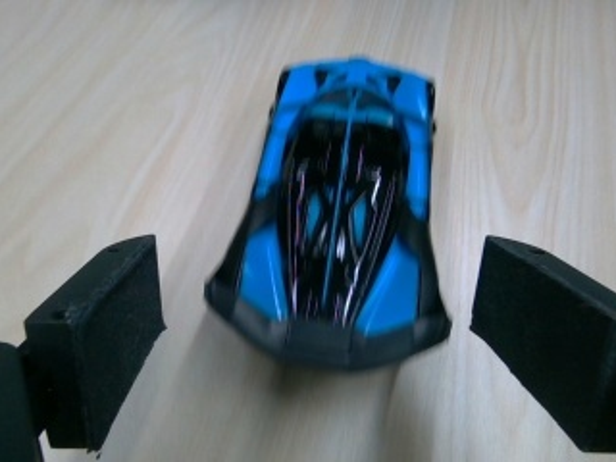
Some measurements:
Input: How far from the camera would you say the blue toy car located at (339, 206) is in centimetres? Leave out the unit.
Output: 13.8
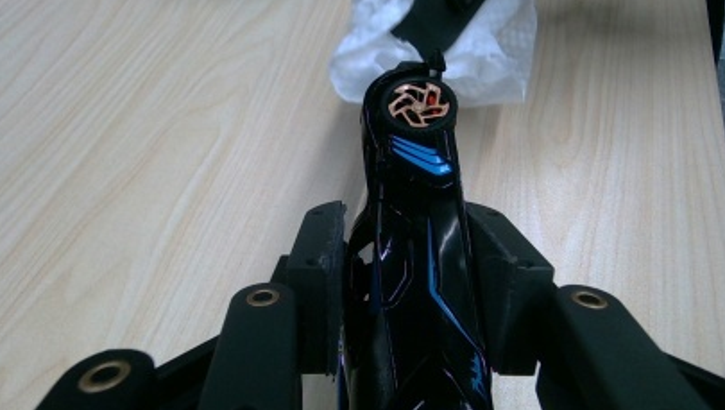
Input: How far from the camera would you say the toy car located at (414, 260) is in centimetres? Leave out the unit.
Output: 7.5
